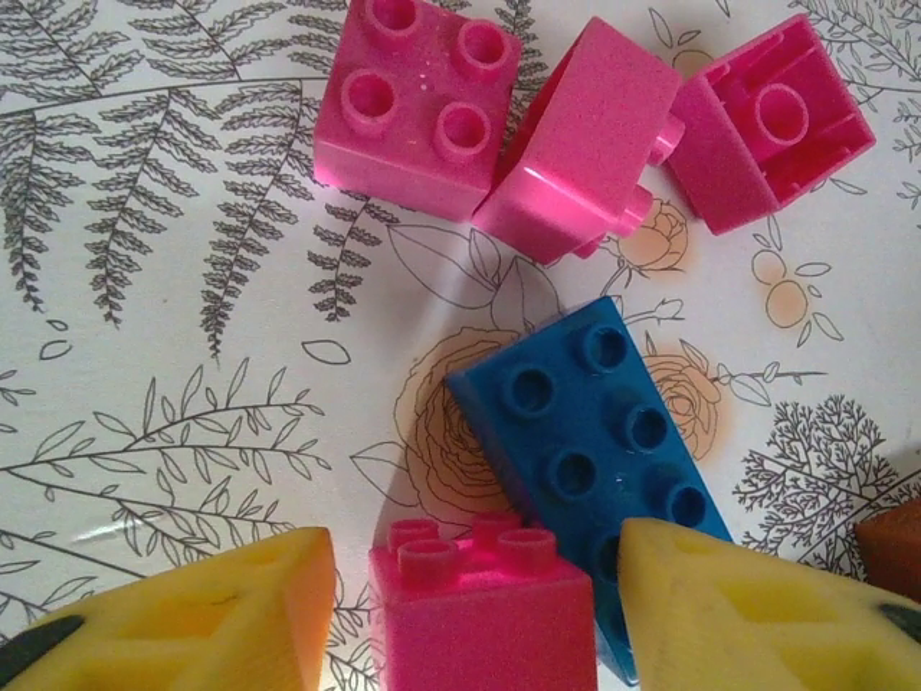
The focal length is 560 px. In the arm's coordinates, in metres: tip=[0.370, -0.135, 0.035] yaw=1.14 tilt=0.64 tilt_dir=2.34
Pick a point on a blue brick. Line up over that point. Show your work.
Blue brick: at (590, 432)
Spot straight below the gripper: (476, 551)
Gap right in the image ≈ 0.021 m
Gap up in the image ≈ 0.019 m
Image right, in the arm's axes = (cos(yaw), sin(yaw)) = (cos(1.14), sin(1.14)) = (0.418, 0.909)
Image up, in the arm's axes = (-sin(yaw), cos(yaw)) = (-0.909, 0.418)
Move = gap right × image right + gap up × image up = 0.021 × (0.418, 0.909) + 0.019 × (-0.909, 0.418) = (-0.008, 0.027) m
Target = tip + move = (0.370, -0.135) + (-0.008, 0.027) = (0.362, -0.108) m
Distance to move = √((-0.008)² + 0.027²) = 0.028 m
Lined up already (within 0.02 m)? 0.028 ≥ 0.02, so no
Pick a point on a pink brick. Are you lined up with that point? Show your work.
Pink brick: at (482, 598)
Spot straight below the gripper: (476, 551)
Gap right in the image ≈ -0.003 m
Gap up in the image ≈ -0.003 m
Image right, in the arm's axes = (cos(yaw), sin(yaw)) = (cos(1.14), sin(1.14)) = (0.418, 0.909)
Image up, in the arm's axes = (-sin(yaw), cos(yaw)) = (-0.909, 0.418)
Move = gap right × image right + gap up × image up = -0.003 × (0.418, 0.909) + (-0.003) × (-0.909, 0.418) = (0.001, -0.004) m
Target = tip + move = (0.370, -0.135) + (0.001, -0.004) = (0.371, -0.139) m
Distance to move = √(0.001² + (-0.004)²) = 0.004 m
Lined up (within 0.02 m)? 0.004 < 0.02, so yes
